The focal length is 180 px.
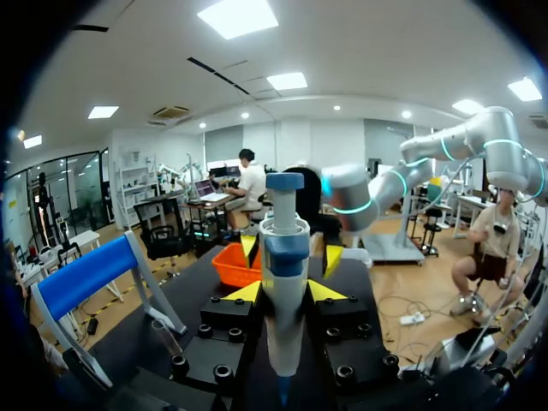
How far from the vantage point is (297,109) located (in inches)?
154.97

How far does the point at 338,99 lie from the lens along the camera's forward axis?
123.38 inches

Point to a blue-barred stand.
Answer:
(86, 274)

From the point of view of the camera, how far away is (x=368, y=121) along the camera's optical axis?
436.8 centimetres

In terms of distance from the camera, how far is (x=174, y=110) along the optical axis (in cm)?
298.5

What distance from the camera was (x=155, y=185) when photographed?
4.190 m

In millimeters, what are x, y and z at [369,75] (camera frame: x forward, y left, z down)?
(2009, -1373, -2191)

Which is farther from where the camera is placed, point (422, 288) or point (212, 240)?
point (212, 240)

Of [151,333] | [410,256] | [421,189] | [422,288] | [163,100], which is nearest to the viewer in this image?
[151,333]

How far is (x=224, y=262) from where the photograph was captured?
2.000 ft

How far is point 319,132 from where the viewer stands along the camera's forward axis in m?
4.795

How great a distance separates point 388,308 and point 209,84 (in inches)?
150.67

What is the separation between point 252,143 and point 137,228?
4.177 metres

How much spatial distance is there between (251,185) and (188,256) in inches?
53.25

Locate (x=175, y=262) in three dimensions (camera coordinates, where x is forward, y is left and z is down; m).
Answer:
(2.080, 1.430, 0.649)

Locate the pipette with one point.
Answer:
(284, 258)

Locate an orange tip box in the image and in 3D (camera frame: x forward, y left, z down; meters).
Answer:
(229, 268), at (0.521, 0.160, 0.166)

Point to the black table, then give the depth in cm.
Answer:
(146, 329), 31.6 cm

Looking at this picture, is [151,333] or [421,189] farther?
[421,189]

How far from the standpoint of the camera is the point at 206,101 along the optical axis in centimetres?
304.3

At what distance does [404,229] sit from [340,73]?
8.239 feet
